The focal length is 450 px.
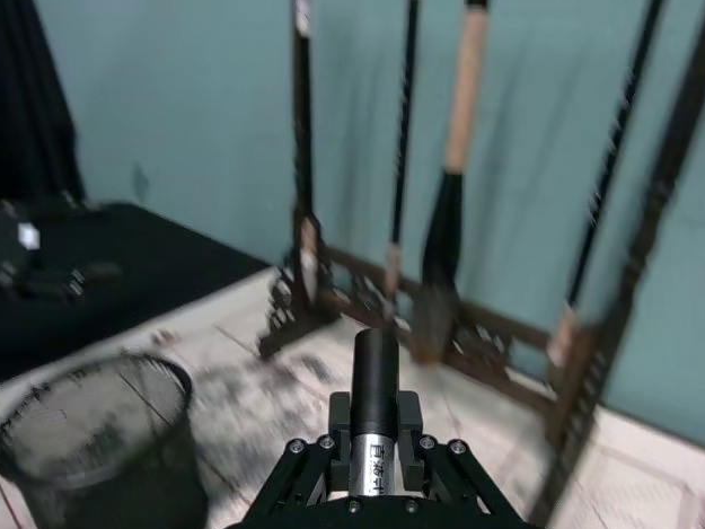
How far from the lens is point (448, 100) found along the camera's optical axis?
37.6cm

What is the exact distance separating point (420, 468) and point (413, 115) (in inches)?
12.98

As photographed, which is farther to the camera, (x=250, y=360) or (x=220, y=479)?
(x=250, y=360)

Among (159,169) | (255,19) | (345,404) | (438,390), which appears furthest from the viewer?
(159,169)

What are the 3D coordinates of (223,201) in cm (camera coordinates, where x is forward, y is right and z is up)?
(62.8, -18.2, 9.0)

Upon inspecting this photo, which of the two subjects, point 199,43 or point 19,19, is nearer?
point 199,43

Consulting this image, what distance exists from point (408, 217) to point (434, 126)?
0.090 m

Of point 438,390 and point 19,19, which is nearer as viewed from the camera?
point 438,390

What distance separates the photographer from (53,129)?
0.841 meters

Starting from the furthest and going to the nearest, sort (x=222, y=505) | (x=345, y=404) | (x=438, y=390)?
(x=438, y=390), (x=222, y=505), (x=345, y=404)

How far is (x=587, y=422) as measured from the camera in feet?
0.832

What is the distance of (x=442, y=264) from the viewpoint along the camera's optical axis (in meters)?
0.277

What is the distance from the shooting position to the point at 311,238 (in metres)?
0.367

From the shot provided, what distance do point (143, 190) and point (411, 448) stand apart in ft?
2.475

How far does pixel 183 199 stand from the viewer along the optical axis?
2.284 ft

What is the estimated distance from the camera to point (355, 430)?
157 millimetres

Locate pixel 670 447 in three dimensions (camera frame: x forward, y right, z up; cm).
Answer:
(32.2, 23.3, -13.4)

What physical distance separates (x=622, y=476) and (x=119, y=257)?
1.984 ft

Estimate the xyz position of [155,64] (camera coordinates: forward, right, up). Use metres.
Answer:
(0.628, -0.281, 0.285)

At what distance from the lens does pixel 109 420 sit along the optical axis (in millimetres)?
264

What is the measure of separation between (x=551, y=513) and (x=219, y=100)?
553 mm

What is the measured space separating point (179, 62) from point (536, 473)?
0.619 metres

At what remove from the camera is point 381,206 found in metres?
0.458
